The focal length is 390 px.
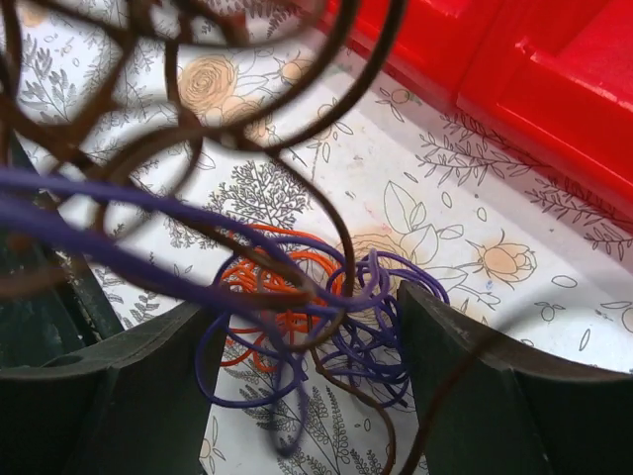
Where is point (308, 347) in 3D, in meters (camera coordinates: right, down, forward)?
(-0.004, 0.045, 0.165)

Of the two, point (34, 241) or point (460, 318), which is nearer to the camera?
point (460, 318)

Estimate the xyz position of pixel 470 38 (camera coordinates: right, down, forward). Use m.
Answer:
(0.053, -0.071, 0.133)

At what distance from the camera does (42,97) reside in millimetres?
258

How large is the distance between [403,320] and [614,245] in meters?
0.09

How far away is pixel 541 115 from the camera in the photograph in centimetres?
12.9

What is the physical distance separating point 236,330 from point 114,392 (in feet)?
0.36

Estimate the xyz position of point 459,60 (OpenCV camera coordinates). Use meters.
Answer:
(0.051, -0.065, 0.139)

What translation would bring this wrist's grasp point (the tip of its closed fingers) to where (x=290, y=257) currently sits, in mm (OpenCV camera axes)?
(-10, -12, 15)

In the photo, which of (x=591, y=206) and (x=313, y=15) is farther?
(x=313, y=15)

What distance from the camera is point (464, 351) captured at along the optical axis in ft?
0.28

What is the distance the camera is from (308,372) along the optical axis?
0.16 m

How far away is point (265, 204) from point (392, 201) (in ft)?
0.20

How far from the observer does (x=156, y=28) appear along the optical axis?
243mm

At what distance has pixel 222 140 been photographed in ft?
0.68

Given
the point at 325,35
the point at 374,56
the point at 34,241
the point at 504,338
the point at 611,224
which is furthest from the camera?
the point at 34,241

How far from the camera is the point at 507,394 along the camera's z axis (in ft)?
0.21

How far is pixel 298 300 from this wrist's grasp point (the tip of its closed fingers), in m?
0.008

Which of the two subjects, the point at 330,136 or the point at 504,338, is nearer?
the point at 504,338

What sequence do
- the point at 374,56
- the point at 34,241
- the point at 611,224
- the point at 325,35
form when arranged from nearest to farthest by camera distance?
the point at 611,224 < the point at 374,56 < the point at 325,35 < the point at 34,241

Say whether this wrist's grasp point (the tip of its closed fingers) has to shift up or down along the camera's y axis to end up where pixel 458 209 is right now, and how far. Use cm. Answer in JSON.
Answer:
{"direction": "up", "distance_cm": 3.3}

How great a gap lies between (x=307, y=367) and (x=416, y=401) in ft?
0.18

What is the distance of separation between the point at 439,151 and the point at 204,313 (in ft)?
0.40

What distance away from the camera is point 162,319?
0.10m

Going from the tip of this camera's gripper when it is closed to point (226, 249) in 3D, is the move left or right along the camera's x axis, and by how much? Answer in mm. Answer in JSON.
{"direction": "left", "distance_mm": 42}

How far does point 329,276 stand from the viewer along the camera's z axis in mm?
170

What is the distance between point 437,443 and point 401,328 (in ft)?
0.16
